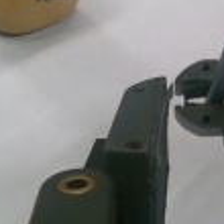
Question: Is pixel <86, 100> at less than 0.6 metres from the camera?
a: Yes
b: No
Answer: a

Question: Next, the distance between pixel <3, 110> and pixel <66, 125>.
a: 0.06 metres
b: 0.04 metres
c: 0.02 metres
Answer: b

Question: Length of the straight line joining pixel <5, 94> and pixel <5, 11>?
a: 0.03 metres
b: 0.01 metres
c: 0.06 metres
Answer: c

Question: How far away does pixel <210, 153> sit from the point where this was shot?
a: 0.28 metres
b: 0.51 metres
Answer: a

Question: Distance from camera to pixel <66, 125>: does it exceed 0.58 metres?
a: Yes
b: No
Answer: b

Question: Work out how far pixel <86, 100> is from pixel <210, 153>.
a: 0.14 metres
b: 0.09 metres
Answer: b

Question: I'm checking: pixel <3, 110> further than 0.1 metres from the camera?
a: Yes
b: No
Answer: a

